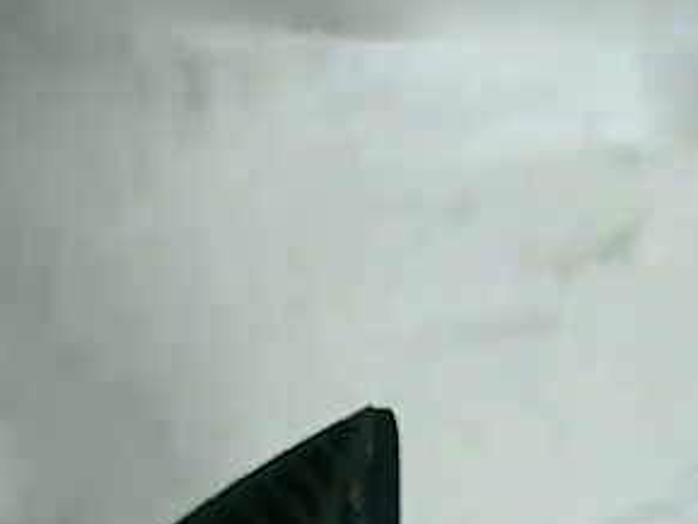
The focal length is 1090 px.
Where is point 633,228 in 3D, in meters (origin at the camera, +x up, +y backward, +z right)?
(0.006, -0.192, 0.051)

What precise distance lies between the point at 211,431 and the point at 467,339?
0.058 m

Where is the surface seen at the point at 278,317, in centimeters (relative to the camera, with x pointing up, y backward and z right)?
(-1.1, -21.2, -1.3)

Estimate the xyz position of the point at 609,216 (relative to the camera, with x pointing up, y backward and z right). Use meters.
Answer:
(0.008, -0.192, 0.047)

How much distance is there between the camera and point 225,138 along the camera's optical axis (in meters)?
0.196

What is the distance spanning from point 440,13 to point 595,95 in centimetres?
2.9

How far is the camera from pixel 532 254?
0.649 ft

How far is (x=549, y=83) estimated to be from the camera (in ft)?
0.598

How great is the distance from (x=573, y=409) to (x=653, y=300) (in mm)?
29

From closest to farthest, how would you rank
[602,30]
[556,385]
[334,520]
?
[334,520]
[602,30]
[556,385]

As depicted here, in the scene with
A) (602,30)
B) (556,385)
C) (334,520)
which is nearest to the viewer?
(334,520)

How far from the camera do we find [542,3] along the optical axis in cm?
17.7

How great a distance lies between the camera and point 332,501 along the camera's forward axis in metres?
0.118

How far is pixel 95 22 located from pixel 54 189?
3.3 cm

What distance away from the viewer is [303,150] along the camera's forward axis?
0.639 feet

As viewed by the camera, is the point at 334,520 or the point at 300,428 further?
the point at 300,428

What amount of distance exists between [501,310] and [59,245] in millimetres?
83

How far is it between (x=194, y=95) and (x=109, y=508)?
0.323ft

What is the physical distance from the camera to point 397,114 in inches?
7.44

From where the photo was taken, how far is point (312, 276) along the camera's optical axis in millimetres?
206

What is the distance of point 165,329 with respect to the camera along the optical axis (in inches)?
8.53

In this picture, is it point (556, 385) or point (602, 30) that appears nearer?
point (602, 30)
